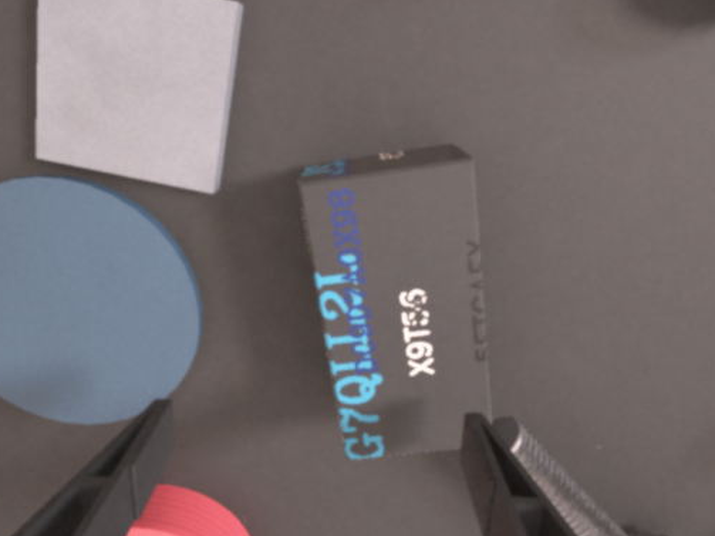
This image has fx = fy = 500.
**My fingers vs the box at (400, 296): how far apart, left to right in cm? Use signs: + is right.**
+2.1

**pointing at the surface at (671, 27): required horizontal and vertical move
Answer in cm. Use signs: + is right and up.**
(+9.3, +10.1)

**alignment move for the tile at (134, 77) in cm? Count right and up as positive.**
(-5.1, +8.8)

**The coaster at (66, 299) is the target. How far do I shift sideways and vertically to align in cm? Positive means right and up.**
(-8.3, +2.0)

